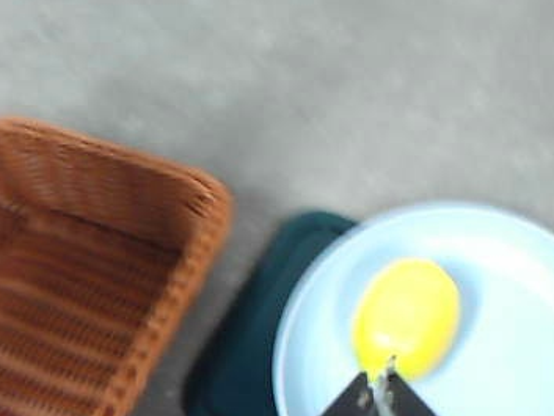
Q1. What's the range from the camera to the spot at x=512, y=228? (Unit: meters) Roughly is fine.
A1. 0.41 metres

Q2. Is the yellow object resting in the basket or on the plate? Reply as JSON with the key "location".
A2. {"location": "plate"}

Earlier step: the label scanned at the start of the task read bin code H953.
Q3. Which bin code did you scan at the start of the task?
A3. Bin code H953

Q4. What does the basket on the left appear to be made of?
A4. It appears to be made of woven wicker or a wicker-like material.

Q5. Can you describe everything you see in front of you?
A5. A brown woven basket sits on the left of a grey surface, and a pale round plate holding a yellow lemon-like object is on the right. A dark, flat item with rounded corners lies between them, partly under the plate. The dark tips of my gripper show at the bottom edge, and the view is somewhat blurry.

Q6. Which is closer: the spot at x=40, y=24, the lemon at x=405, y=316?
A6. the lemon at x=405, y=316

